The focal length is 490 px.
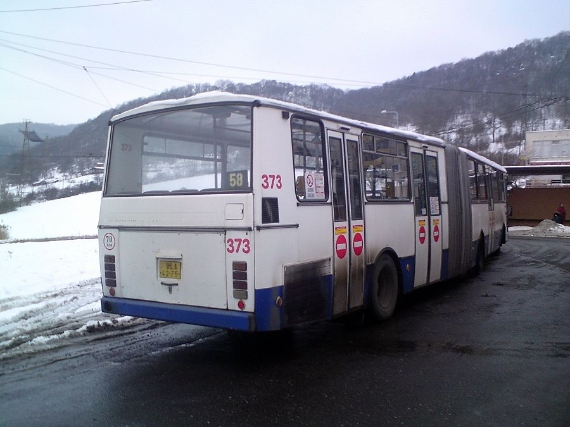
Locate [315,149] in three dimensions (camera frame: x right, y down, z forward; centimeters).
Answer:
(36, -77, 590)

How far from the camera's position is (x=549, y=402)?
4422 mm

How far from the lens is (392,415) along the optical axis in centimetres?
415

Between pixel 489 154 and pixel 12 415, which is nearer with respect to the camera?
pixel 12 415

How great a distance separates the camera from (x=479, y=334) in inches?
266

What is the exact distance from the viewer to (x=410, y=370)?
532 cm

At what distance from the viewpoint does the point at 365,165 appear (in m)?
6.92

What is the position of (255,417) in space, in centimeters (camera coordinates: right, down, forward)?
(-25, 171, 410)

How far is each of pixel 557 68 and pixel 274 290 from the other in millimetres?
41517

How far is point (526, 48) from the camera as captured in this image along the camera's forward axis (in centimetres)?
4984

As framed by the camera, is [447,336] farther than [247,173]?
Yes

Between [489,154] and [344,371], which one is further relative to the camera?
[489,154]

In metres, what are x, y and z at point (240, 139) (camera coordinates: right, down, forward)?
(-0.47, -0.80, 5.30)

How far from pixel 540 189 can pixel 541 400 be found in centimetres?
3311

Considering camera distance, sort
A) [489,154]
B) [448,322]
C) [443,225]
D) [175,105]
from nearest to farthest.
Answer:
[175,105]
[448,322]
[443,225]
[489,154]

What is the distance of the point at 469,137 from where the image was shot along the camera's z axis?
4238 cm

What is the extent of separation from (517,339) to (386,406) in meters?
3.09

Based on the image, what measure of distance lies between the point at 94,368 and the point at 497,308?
6.47 meters

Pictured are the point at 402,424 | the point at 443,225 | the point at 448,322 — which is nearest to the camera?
the point at 402,424

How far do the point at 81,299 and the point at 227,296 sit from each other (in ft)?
15.6

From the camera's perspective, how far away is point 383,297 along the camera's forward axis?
7430 millimetres

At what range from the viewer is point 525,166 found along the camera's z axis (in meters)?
32.1

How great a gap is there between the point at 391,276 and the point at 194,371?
139 inches
